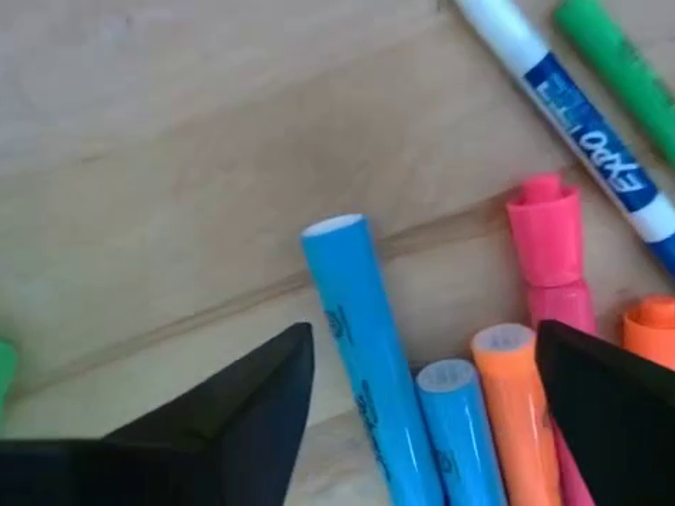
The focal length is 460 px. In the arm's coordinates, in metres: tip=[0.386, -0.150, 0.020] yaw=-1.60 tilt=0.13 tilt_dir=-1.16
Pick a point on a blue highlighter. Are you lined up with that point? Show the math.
Blue highlighter: pixel (450, 394)
Where the gripper would land: (404, 301)
Error right in the picture ≈ 0.010 m
Error up in the picture ≈ -0.021 m
Picture right, in the arm's axes = (cos(yaw), sin(yaw)) = (cos(-1.60), sin(-1.60)) = (-0.029, -1.000)
Picture up, in the arm's axes = (-sin(yaw), cos(yaw)) = (1.000, -0.029)
Move = error right * picture right + error up * picture up = 0.010 * (-0.029, -1.000) + (-0.021) * (1.000, -0.029) = (-0.021, -0.009) m
New position = tip + move = (0.386, -0.150) + (-0.021, -0.009) = (0.365, -0.159) m
Length of the move = sqrt((-0.021)^2 + (-0.009)^2) = 0.023 m
Lined up (within 0.02 m)? 0.023 >= 0.02, so no
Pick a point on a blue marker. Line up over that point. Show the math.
Blue marker: pixel (501, 23)
Where the gripper would land: (404, 301)
Error right in the picture ≈ 0.022 m
Error up in the picture ≈ 0.073 m
Picture right, in the arm's axes = (cos(yaw), sin(yaw)) = (cos(-1.60), sin(-1.60)) = (-0.029, -1.000)
Picture up, in the arm's axes = (-sin(yaw), cos(yaw)) = (1.000, -0.029)
Move = error right * picture right + error up * picture up = 0.022 * (-0.029, -1.000) + 0.073 * (1.000, -0.029) = (0.072, -0.024) m
New position = tip + move = (0.386, -0.150) + (0.072, -0.024) = (0.458, -0.174) m
Length of the move = sqrt(0.072^2 + (-0.024)^2) = 0.076 m
Lined up before moving (within 0.02 m)? 0.076 >= 0.02, so no
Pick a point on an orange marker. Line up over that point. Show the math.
Orange marker: pixel (660, 325)
Where the gripper would land: (404, 301)
Error right in the picture ≈ 0.074 m
Error up in the picture ≈ -0.008 m
Picture right, in the arm's axes = (cos(yaw), sin(yaw)) = (cos(-1.60), sin(-1.60)) = (-0.029, -1.000)
Picture up, in the arm's axes = (-sin(yaw), cos(yaw)) = (1.000, -0.029)
Move = error right * picture right + error up * picture up = 0.074 * (-0.029, -1.000) + (-0.008) * (1.000, -0.029) = (-0.010, -0.074) m
New position = tip + move = (0.386, -0.150) + (-0.010, -0.074) = (0.376, -0.224) m
Length of the move = sqrt((-0.010)^2 + (-0.074)^2) = 0.075 m
Lined up before moving (within 0.02 m)? 0.075 >= 0.02, so no
